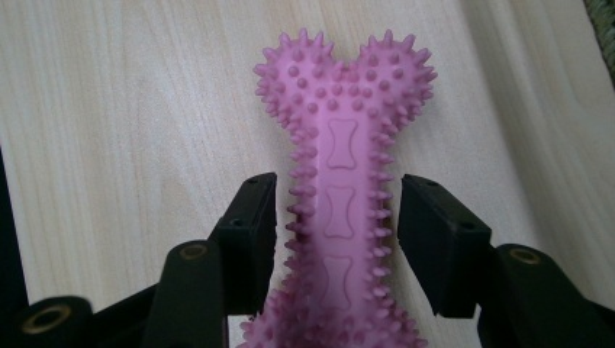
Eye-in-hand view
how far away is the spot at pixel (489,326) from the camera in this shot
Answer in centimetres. 6.5 cm.
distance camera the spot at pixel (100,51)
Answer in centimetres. 13.4 cm.
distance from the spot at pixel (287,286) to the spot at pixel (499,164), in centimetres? 9.3 cm.
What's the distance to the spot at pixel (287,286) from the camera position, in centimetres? 8.1 cm.
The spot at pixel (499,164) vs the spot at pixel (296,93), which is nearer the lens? The spot at pixel (296,93).
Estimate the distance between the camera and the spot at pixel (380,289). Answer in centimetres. 7.7 cm.
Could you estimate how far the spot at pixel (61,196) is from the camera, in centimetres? 13.0 cm.
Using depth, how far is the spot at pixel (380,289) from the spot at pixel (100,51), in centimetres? 14.5 cm.
